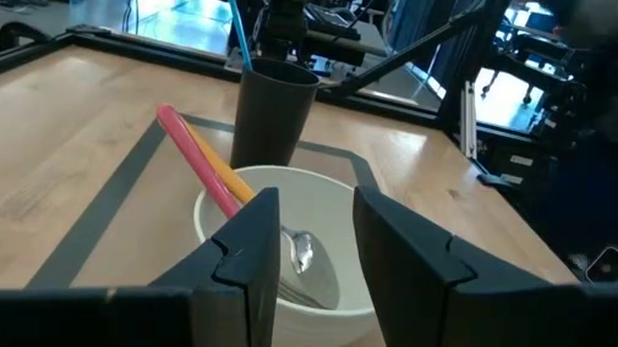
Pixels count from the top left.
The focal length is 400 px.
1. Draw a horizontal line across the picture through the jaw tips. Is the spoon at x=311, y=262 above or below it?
below
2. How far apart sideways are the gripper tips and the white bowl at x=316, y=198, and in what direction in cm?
right by 2.2
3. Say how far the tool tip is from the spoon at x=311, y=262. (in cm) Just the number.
19.3
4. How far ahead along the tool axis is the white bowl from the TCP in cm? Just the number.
19.7
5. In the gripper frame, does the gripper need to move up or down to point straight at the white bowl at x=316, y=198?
down
